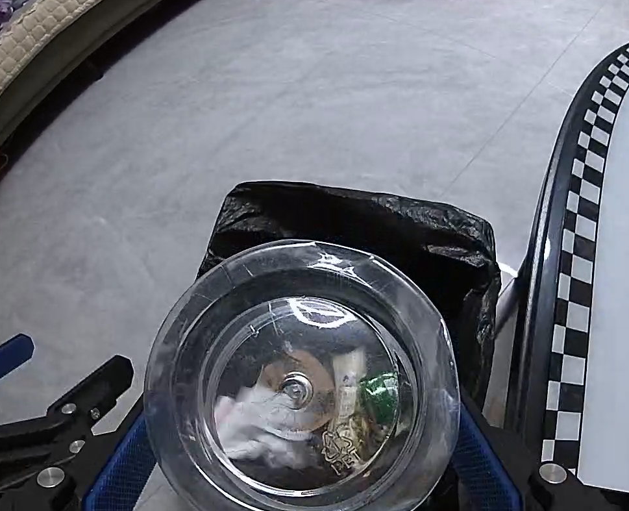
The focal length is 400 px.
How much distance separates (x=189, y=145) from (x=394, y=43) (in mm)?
580

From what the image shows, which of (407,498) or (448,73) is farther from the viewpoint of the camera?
(448,73)

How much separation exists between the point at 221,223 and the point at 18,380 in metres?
0.730

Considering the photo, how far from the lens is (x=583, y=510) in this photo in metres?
0.054

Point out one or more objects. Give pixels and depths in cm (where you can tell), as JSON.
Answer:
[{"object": "clear plastic jar", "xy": [303, 410]}, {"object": "bin", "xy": [368, 228], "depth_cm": 42.6}]

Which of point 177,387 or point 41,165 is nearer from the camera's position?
point 177,387

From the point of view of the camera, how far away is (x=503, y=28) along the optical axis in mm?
879

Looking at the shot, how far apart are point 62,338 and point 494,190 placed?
36.99 inches

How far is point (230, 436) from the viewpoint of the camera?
100mm

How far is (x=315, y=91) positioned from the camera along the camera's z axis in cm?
88.9

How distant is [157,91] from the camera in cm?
107.8

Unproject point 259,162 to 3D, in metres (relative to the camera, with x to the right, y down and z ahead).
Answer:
(-0.114, -0.198, 0.823)

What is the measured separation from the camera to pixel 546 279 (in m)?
0.161

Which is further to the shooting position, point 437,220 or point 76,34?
point 76,34

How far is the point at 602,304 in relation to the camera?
0.148 meters

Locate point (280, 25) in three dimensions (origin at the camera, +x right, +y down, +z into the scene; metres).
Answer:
(-0.100, -0.712, 1.084)

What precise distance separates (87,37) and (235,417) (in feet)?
4.939

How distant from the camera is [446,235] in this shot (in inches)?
14.99
